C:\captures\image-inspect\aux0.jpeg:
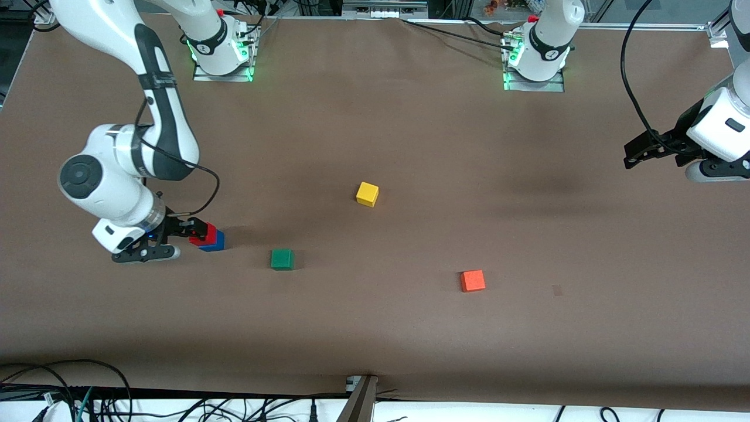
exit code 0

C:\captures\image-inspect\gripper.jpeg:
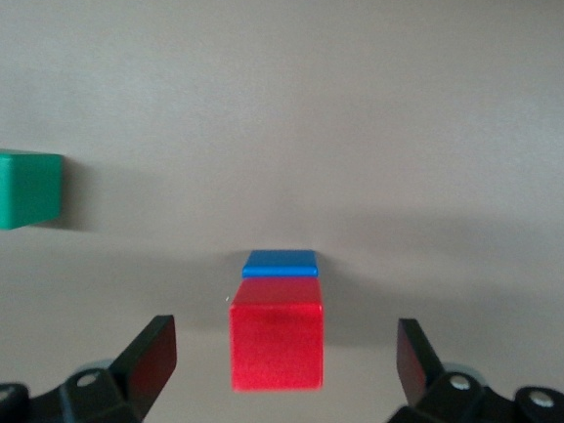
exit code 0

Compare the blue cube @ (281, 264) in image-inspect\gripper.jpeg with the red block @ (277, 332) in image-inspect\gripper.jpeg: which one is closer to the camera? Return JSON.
{"result": "red block"}
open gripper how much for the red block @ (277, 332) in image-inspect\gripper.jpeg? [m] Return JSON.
{"result_m": 0.050}
